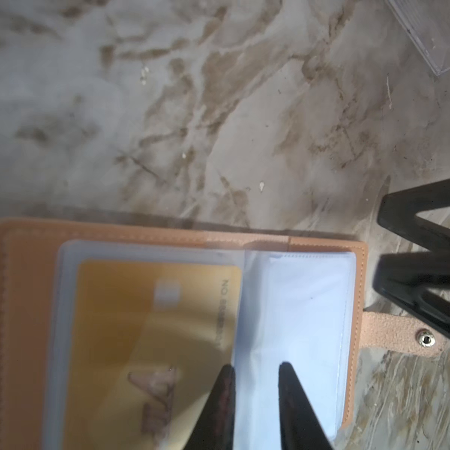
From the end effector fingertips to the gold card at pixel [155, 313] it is 4 centimeters.
